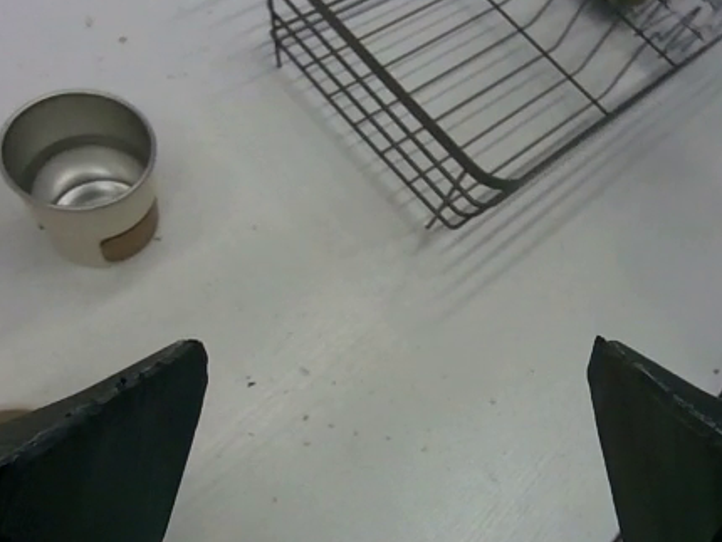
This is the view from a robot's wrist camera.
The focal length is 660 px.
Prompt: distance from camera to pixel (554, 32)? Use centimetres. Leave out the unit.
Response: 58.7

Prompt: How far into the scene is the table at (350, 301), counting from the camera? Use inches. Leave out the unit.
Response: 17.3

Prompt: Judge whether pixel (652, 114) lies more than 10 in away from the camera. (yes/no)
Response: Yes.

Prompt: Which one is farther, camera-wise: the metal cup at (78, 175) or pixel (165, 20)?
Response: pixel (165, 20)

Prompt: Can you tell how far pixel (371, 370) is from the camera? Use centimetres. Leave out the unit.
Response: 42.2

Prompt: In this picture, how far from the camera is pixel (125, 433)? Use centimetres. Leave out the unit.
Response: 11.8

